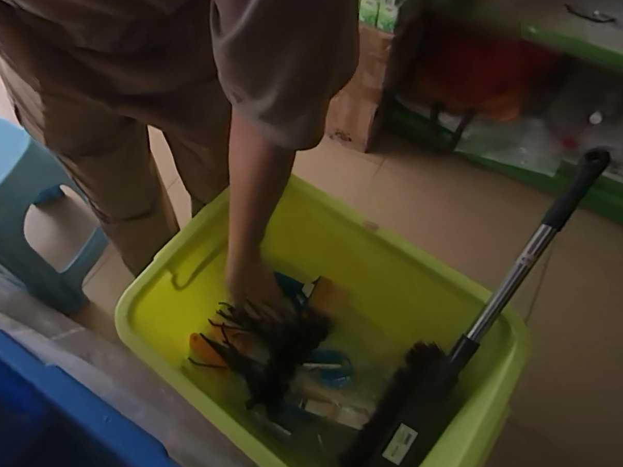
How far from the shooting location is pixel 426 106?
1473 millimetres

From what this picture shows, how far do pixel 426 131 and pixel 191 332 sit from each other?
3.686 feet

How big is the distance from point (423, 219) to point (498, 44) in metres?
0.603

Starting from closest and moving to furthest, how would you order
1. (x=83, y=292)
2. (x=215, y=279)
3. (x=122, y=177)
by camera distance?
1. (x=122, y=177)
2. (x=215, y=279)
3. (x=83, y=292)

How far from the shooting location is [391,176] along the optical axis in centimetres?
158.9

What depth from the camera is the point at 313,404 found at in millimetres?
722

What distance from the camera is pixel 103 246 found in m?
1.214

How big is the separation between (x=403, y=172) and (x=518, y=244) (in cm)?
46.5

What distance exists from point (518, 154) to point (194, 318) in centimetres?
110.8

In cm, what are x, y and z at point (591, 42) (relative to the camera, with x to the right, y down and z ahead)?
(75.0, -51.5, 119.6)

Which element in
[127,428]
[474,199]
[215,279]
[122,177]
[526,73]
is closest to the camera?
[127,428]

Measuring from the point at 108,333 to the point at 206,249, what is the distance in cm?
71.3

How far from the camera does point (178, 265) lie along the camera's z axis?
2.043 ft

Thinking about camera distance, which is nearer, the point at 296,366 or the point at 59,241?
the point at 296,366

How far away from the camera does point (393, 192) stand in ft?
5.207

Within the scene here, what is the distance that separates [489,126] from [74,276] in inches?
54.56

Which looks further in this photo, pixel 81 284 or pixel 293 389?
pixel 81 284

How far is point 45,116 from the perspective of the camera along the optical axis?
0.567 meters

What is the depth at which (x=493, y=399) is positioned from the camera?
1.777 feet

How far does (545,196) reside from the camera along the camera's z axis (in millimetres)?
1400

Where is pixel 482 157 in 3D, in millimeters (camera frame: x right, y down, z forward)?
(557, -247, 1411)

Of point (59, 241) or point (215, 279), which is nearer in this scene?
point (215, 279)

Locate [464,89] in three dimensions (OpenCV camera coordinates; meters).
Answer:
(0.500, -0.472, 1.418)
